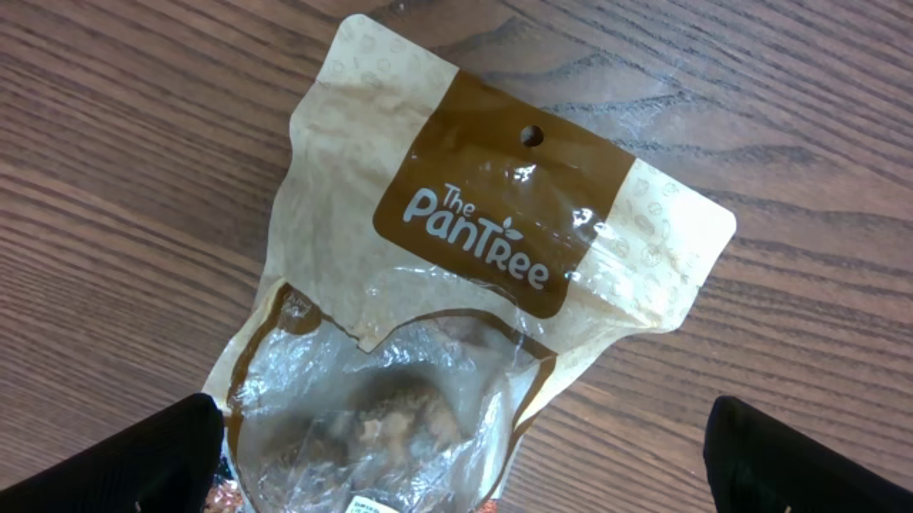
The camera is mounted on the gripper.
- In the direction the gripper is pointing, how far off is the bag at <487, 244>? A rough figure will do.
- 0.07 meters
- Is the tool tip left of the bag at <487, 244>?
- Yes
